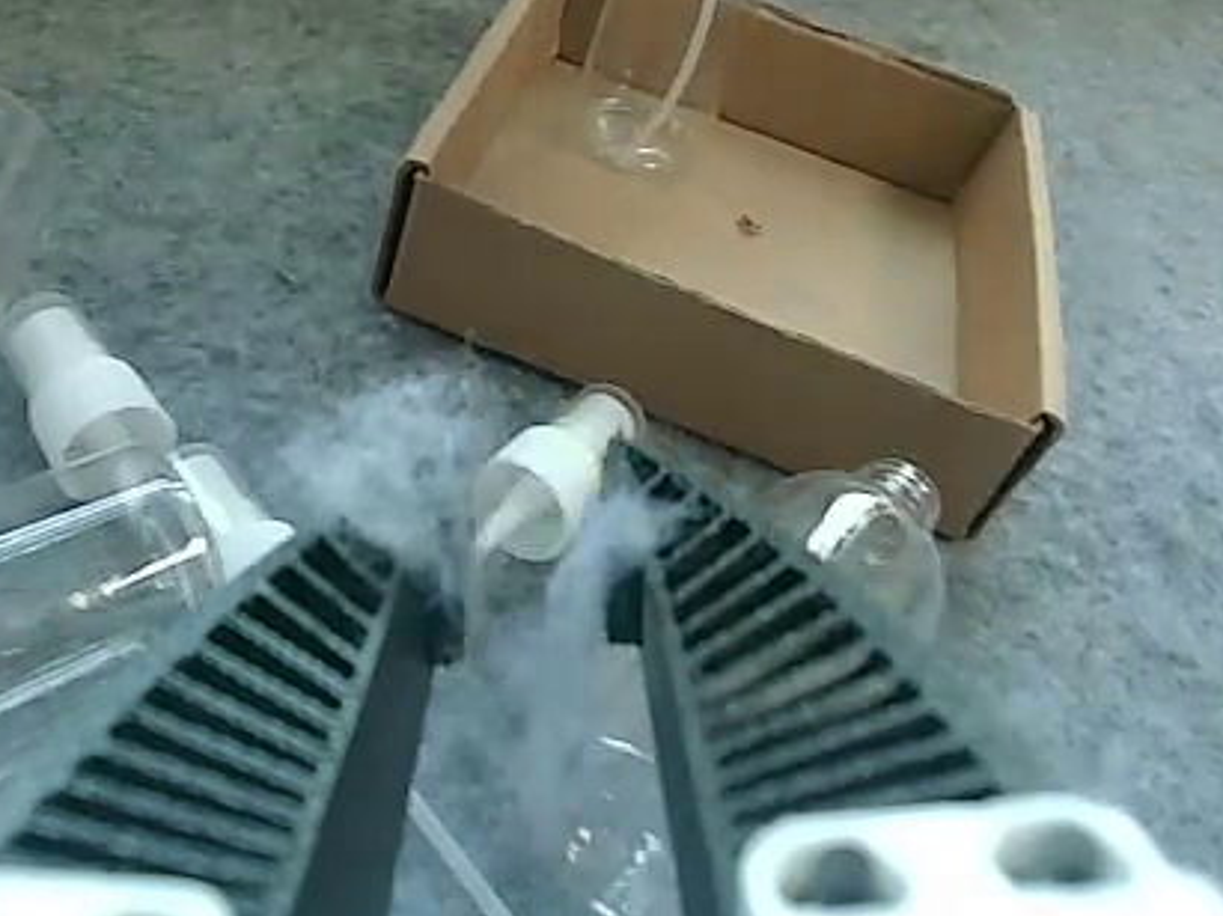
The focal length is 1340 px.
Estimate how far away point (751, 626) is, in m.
0.10
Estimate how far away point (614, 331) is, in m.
0.31
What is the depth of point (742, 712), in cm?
9.7
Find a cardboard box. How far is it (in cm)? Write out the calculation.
Position in the image: (715, 355)
Edge pixels: (441, 102), (1064, 349)
Apparent size = √((1064 - 441)² + (349 - 102)²) = 670 px
Physical size ≈ 15.6 cm
Distance = focal length · physical size / apparent size = 1340 · 15.6 / 670 = 31.2 cm
